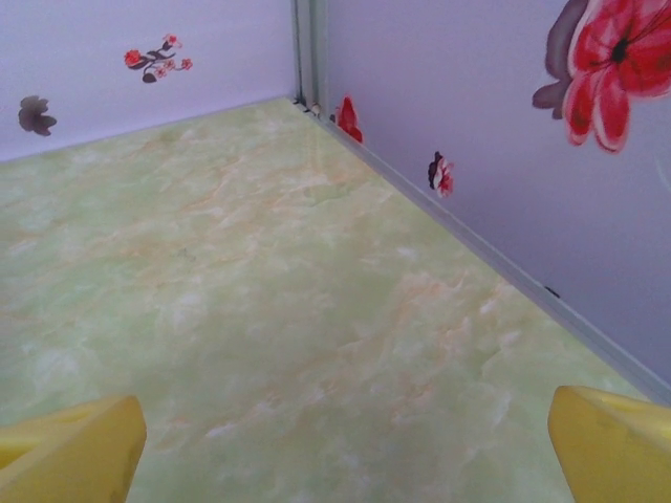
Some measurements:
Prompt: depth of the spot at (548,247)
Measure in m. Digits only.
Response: 0.325

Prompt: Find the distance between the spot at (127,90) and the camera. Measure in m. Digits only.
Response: 0.453

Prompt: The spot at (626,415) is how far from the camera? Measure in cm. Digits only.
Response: 7.4

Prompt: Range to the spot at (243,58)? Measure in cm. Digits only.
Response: 49.7

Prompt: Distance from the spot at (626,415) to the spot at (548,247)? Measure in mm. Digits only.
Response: 278

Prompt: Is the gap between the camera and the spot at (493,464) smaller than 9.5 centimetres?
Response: no

